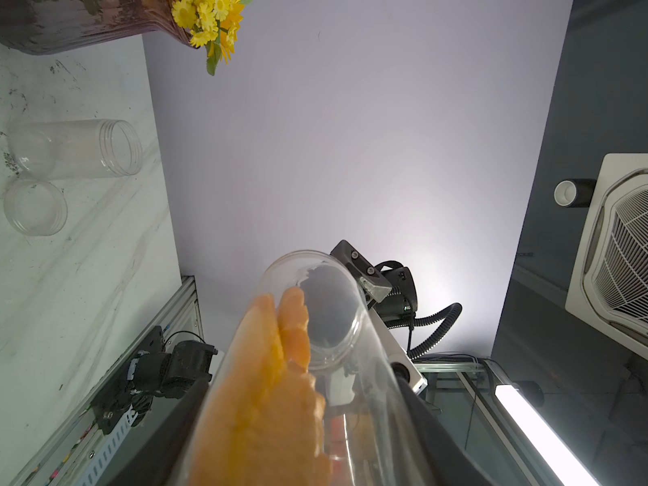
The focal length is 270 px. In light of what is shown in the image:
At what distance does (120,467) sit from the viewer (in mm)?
59

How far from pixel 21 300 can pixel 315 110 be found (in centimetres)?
62.7

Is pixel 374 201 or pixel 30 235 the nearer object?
pixel 30 235

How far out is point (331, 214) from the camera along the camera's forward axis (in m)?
0.756

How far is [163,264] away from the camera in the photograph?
0.626 metres

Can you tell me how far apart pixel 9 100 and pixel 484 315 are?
1101 mm

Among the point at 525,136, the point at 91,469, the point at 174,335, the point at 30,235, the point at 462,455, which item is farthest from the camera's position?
the point at 525,136

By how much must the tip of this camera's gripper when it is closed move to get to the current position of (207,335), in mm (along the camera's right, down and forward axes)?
(-374, 232, 766)

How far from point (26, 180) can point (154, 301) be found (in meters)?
0.346

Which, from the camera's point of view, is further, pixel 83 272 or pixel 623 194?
pixel 623 194

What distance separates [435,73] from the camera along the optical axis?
26.18 inches

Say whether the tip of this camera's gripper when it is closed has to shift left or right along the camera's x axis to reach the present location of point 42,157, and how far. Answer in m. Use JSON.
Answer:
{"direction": "left", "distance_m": 0.326}

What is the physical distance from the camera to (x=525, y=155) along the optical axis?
2.412 feet

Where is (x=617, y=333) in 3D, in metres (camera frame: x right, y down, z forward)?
(1.658, 0.481, 1.700)

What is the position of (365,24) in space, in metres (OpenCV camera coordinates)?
(0.091, -0.466, 0.625)

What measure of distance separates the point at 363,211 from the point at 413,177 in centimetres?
15.1

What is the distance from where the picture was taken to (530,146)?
0.729 m

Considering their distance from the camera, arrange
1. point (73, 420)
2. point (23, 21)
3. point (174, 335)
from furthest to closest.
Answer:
1. point (174, 335)
2. point (73, 420)
3. point (23, 21)

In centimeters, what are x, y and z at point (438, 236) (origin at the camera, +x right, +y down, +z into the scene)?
(31.7, -1.7, 79.3)

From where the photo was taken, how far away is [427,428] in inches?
3.00

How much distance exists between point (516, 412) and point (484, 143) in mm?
646

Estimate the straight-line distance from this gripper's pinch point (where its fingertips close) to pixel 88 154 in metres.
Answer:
0.361

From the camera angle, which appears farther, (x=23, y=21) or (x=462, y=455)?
(x=23, y=21)

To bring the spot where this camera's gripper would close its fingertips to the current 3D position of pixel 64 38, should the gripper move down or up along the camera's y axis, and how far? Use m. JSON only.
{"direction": "up", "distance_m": 0.266}

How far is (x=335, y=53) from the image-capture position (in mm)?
638

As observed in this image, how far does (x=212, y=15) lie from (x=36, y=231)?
1.064ft

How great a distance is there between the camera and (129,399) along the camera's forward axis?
0.474 m
